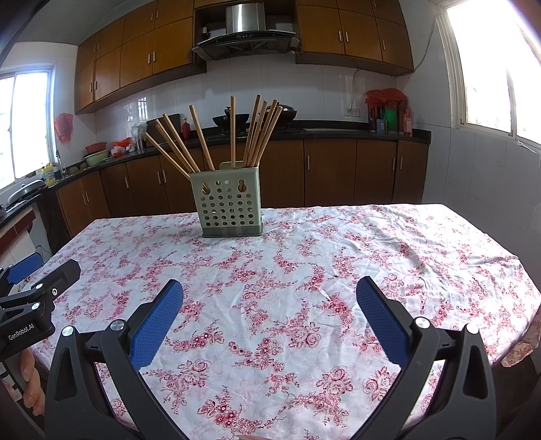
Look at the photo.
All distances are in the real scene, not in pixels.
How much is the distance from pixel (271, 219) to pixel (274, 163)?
43.3 inches
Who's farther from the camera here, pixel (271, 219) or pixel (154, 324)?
pixel (271, 219)
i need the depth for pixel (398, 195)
62.8 inches
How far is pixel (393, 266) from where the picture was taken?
12.1 inches
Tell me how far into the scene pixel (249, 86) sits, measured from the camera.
68.3 inches
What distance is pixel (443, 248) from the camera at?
12.8 inches
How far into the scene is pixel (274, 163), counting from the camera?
59.6 inches
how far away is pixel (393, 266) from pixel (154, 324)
13.8 inches
